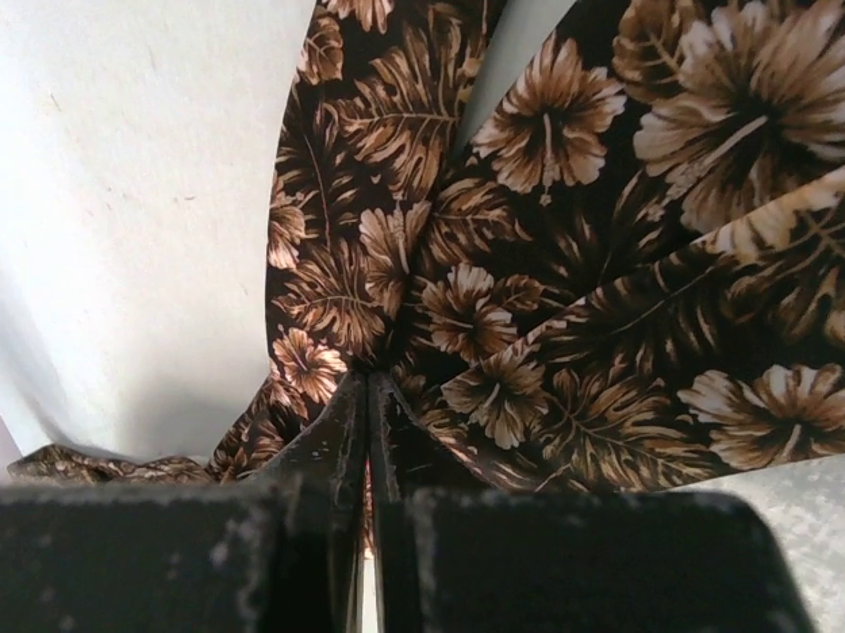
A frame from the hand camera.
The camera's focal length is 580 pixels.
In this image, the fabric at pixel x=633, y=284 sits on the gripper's right.
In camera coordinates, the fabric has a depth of nine centimetres.
